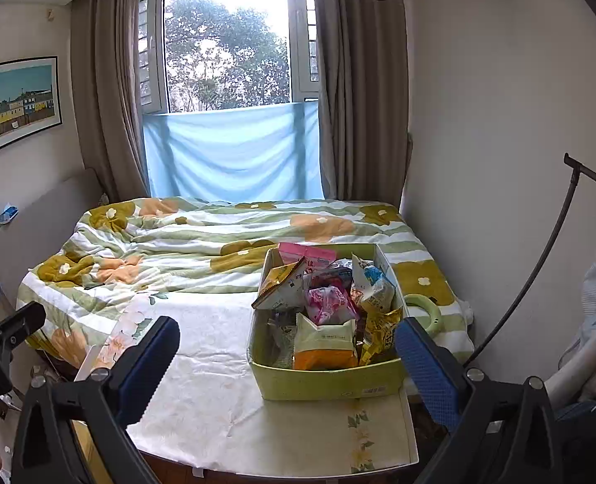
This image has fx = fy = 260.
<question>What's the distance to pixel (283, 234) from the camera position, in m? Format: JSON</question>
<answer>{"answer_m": 1.164}</answer>
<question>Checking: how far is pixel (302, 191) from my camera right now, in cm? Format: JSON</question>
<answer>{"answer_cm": 176.9}</answer>
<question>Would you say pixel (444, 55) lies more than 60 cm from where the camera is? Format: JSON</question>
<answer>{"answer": true}</answer>
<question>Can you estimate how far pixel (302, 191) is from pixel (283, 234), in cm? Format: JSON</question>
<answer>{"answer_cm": 69.1}</answer>
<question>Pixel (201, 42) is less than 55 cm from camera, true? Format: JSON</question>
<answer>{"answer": false}</answer>
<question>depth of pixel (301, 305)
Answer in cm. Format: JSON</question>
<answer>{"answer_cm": 44.8}</answer>
